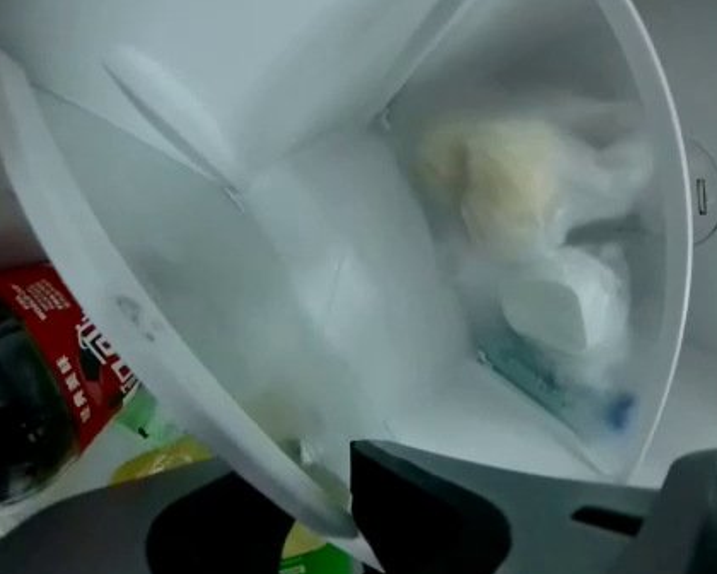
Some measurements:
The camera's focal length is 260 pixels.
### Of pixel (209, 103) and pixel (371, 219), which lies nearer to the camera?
pixel (209, 103)

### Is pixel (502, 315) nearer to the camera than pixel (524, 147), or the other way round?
pixel (524, 147)

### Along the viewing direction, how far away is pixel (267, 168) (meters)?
0.265

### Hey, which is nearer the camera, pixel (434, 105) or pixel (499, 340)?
pixel (434, 105)

